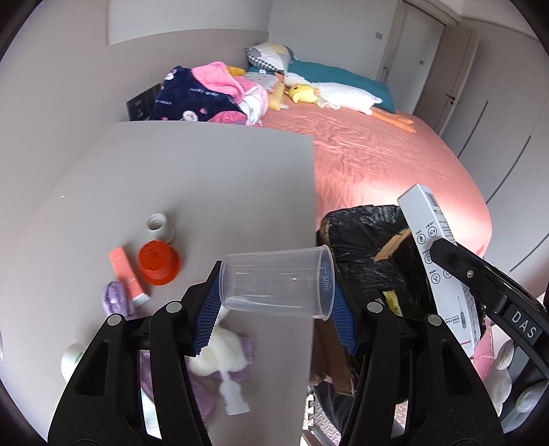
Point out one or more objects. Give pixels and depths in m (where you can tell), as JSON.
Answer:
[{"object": "white wad", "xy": [223, 353], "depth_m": 0.141}, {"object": "grey table", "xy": [192, 178], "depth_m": 0.292}, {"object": "clear measuring cup", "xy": [278, 281]}]

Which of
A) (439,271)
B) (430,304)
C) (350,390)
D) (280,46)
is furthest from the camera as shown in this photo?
(280,46)

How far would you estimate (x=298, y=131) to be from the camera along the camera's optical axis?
1017 mm

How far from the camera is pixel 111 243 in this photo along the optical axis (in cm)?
20.4

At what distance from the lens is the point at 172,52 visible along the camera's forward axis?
498mm

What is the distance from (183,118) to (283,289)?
0.566m

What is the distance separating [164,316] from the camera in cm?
6.8

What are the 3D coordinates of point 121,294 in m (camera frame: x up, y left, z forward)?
(-0.069, 0.141, 0.146)

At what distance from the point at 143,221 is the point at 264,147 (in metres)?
0.238

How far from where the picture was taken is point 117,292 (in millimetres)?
146

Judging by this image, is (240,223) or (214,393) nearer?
(214,393)

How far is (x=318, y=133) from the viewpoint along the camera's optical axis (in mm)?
1045

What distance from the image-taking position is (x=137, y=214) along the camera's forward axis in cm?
23.8

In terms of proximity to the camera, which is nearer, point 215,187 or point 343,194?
point 215,187

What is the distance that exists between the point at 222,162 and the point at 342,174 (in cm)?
65.0

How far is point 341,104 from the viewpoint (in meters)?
1.370

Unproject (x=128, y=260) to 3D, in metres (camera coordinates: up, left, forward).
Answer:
(-0.044, 0.157, 0.181)

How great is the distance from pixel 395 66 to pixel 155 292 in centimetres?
467.5
